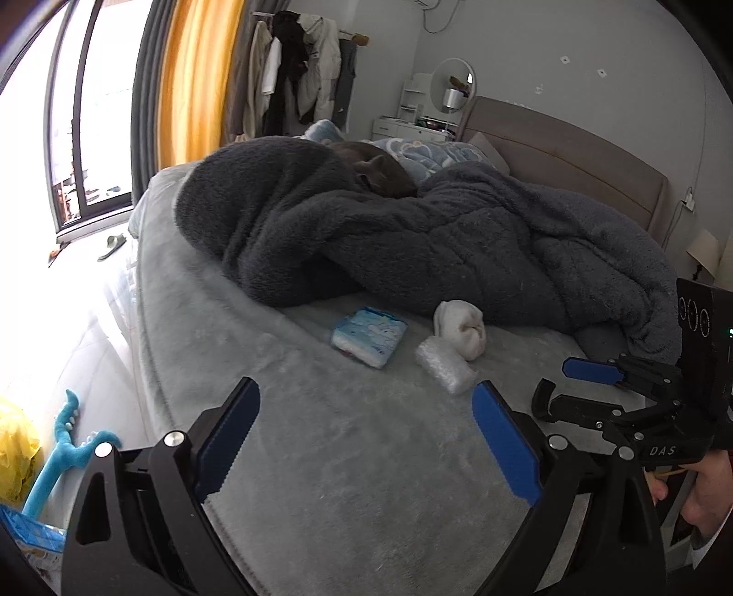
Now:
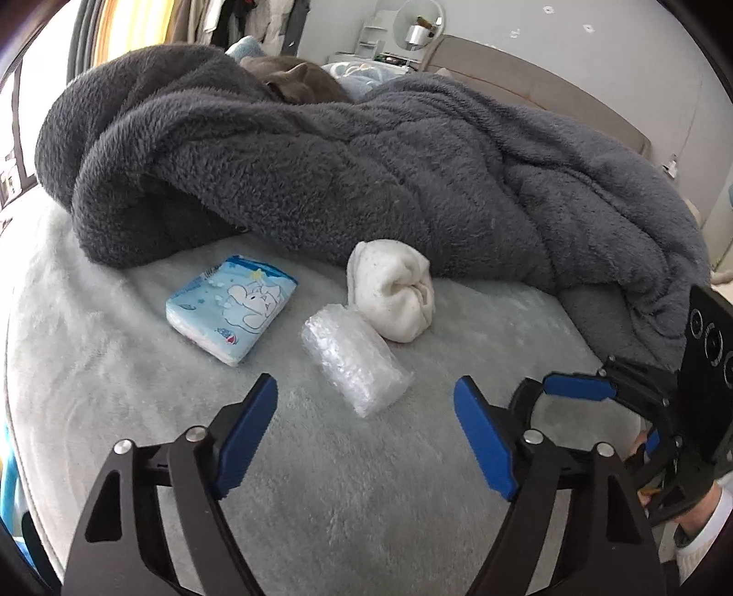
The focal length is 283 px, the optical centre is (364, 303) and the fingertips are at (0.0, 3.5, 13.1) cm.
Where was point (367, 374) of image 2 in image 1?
[455, 370]
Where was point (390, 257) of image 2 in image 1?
[463, 310]
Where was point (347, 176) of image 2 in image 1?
[435, 260]
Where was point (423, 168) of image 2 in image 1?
[477, 251]
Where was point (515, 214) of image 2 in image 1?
[537, 278]
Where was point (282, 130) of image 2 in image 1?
[396, 229]
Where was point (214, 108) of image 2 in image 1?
[364, 215]
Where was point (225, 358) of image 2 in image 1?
[375, 363]
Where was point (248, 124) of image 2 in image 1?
[381, 226]
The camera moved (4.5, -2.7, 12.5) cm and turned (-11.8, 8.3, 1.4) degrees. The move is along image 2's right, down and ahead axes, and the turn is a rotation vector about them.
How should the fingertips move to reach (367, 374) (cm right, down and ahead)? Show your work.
In image 1: (455, 370)
Lens distortion: too large to triangulate
Estimated depth ~ 13.6 cm
Right of the camera = (x - centre x) * depth / focal length = (367 - 364) * 13.6 / 283 = 0.1 cm
Down from the camera = (y - centre y) * depth / focal length = (374 - 303) * 13.6 / 283 = 3.4 cm
Offset = (right, down, depth) - fingertips = (0.1, 3.4, 13.6) - (0.0, 3.5, 13.1) = (0.1, -0.1, 0.5) cm
Would closing now pinch that exact spot? maybe
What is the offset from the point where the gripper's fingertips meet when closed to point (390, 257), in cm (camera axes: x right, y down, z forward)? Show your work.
In image 1: (463, 310)
Lens distortion: too large to triangulate
Estimated depth ~ 16.8 cm
Right of the camera = (x - centre x) * depth / focal length = (390 - 364) * 16.8 / 283 = 1.5 cm
Down from the camera = (y - centre y) * depth / focal length = (257 - 303) * 16.8 / 283 = -2.7 cm
Offset = (right, down, depth) - fingertips = (1.5, -2.7, 16.8) - (0.0, 3.5, 13.1) = (1.5, -6.2, 3.7) cm
Would closing now pinch that exact spot? no
